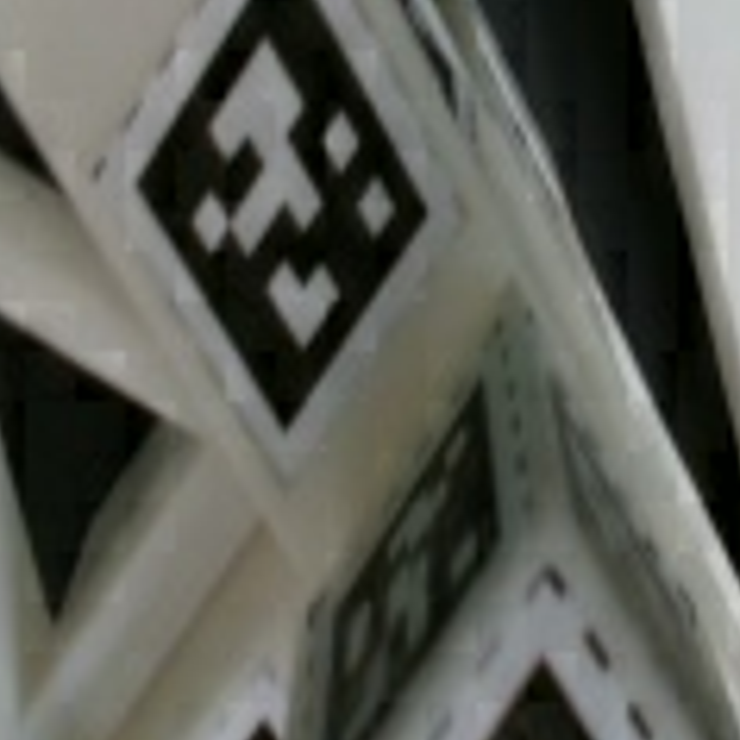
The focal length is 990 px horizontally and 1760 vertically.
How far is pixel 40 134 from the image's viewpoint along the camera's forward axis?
0.10 m

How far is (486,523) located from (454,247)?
1.02 inches

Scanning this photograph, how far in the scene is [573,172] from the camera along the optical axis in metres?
0.20

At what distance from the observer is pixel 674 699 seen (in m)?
0.07

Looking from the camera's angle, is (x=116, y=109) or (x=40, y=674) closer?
(x=116, y=109)

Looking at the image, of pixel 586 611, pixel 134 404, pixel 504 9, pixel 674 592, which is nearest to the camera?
pixel 586 611

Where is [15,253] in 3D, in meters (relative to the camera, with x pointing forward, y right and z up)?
(0.112, -0.038, 0.007)

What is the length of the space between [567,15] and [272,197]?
109 mm

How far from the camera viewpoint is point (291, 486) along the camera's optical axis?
4.20 inches

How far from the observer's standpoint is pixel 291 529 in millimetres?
107

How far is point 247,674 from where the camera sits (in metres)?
0.11

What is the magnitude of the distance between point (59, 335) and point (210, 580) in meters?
0.02

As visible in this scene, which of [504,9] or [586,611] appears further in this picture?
[504,9]

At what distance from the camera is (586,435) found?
9.5cm

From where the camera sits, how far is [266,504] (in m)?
0.11

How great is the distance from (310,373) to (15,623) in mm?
45

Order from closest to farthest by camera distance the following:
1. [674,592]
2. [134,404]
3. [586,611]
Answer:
1. [586,611]
2. [674,592]
3. [134,404]

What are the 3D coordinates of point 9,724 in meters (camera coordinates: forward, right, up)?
(0.124, -0.042, -0.024)

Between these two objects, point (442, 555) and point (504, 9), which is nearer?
point (442, 555)

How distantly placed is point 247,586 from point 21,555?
31 millimetres

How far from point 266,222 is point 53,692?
4.6 cm

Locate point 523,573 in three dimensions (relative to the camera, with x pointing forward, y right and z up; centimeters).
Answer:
(7.0, 1.1, -0.8)

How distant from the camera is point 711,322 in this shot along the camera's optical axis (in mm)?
203
